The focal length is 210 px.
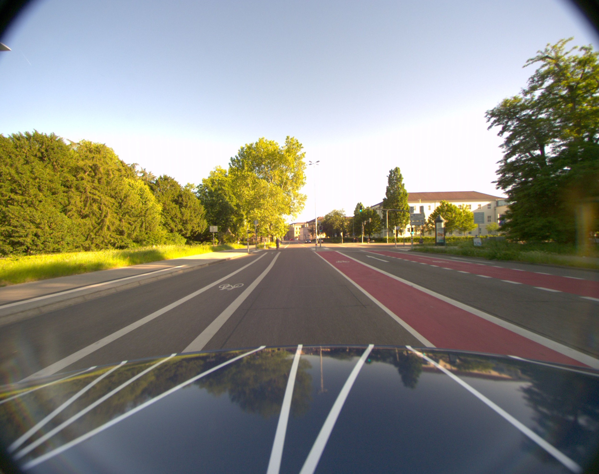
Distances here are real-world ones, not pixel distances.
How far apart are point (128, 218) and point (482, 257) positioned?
43933mm

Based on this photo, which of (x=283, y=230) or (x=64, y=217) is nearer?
(x=64, y=217)

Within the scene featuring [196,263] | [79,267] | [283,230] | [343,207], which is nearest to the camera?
[79,267]

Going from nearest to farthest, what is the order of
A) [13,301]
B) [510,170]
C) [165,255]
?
[13,301]
[165,255]
[510,170]

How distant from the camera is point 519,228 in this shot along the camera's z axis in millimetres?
19069

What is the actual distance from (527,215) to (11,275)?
35.8 meters

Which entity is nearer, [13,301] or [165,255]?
[13,301]

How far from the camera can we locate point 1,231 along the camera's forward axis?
22.0m

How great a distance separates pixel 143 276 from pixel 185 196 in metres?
41.3

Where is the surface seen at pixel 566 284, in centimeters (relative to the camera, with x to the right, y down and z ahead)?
(896, 152, 708)

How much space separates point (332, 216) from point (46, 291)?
65252mm

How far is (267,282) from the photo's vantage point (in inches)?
324

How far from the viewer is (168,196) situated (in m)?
44.6

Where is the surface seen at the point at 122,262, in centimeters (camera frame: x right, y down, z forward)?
(-1137, 146, 1342)

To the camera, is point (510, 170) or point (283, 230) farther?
point (283, 230)

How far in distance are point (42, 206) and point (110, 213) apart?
7114mm

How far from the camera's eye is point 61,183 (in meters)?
25.6

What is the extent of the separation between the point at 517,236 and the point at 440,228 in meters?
17.3

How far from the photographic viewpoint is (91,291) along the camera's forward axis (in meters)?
7.00

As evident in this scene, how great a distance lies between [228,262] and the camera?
16533 mm

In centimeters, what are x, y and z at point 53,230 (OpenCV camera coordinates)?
(-2783, -101, 2364)

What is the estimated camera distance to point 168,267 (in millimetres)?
12628

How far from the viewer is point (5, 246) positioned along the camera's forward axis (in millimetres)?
21835
